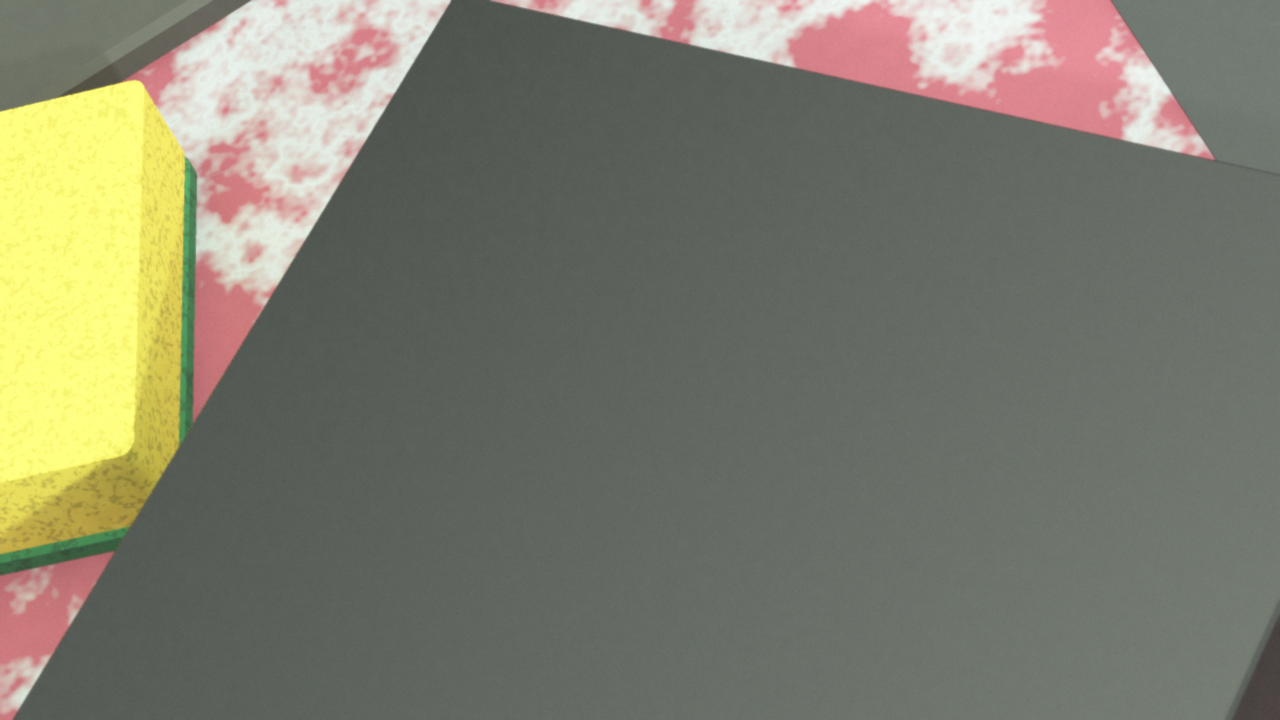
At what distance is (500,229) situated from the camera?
69.8cm

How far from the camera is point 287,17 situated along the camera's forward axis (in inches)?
31.89

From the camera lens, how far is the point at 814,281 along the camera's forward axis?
67.0 cm

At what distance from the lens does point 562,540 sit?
25.74 inches

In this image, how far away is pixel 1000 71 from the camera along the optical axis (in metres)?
0.746

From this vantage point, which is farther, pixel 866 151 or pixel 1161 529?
pixel 866 151

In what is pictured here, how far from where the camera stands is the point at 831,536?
25.14 inches

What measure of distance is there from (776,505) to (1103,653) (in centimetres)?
6.6

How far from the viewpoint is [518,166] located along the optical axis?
70.5 centimetres

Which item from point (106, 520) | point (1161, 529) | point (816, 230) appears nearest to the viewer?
point (1161, 529)

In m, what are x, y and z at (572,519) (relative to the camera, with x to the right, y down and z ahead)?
(-0.012, 0.027, 0.656)

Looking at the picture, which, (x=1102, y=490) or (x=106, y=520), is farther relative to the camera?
(x=106, y=520)

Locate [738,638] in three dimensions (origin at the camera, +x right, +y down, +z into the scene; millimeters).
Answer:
(16, 46, 632)

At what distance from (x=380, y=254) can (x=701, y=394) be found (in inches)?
2.95

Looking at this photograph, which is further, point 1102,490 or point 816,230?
point 816,230

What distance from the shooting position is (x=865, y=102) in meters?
0.690

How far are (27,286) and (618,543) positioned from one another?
15.5 centimetres

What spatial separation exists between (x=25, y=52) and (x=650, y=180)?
7.11 inches

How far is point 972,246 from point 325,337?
0.120 metres

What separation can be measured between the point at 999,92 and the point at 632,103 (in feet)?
0.265

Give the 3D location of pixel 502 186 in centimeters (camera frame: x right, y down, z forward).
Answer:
(-2.5, -3.2, 70.3)

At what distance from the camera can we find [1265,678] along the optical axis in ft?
1.996

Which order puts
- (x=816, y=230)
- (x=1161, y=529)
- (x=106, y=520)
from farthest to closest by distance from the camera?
(x=106, y=520), (x=816, y=230), (x=1161, y=529)
